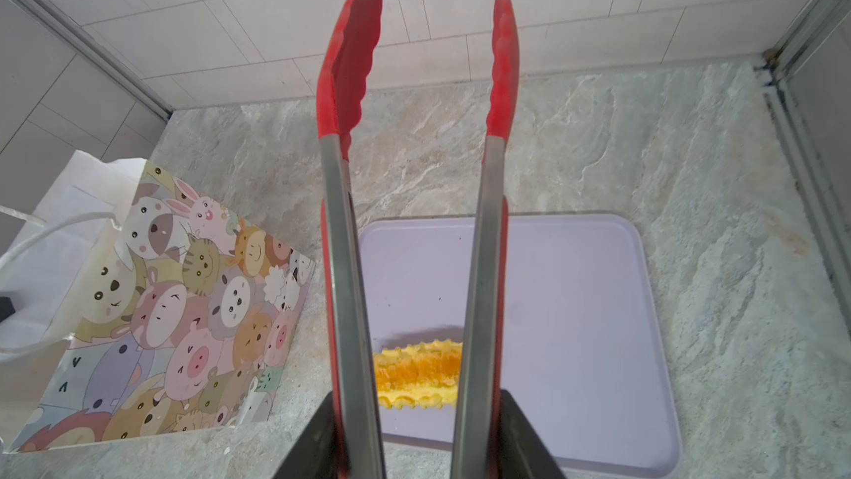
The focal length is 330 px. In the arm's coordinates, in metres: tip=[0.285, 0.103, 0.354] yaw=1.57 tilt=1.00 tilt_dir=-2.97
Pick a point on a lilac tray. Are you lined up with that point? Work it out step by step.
Lilac tray: at (584, 374)
Spot straight below the gripper: (412, 411)
Error right in the picture ≈ 0.111 m
Error up in the picture ≈ 0.039 m
Picture right, in the arm's axes = (cos(yaw), sin(yaw)) = (cos(1.57), sin(1.57)) = (0.001, 1.000)
Picture up, in the arm's axes = (-sin(yaw), cos(yaw)) = (-1.000, 0.001)
Move = error right · picture right + error up · picture up = 0.111 · (0.001, 1.000) + 0.039 · (-1.000, 0.001) = (-0.039, 0.111) m
New position = tip + move = (0.285, 0.103) + (-0.039, 0.111) = (0.246, 0.214) m
Distance to move = √((-0.039)² + 0.111²) = 0.118 m
Lined up (within 0.02 m)? 0.118 ≥ 0.02, so no
